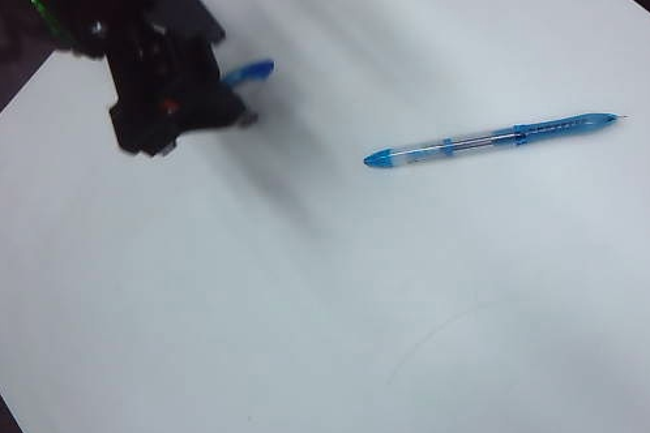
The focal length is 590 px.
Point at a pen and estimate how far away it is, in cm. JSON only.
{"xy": [520, 134], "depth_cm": 32.8}
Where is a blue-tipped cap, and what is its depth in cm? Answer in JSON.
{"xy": [380, 161], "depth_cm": 34.8}
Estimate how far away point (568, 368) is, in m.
0.301
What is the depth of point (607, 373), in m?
0.295
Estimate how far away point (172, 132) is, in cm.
25.1
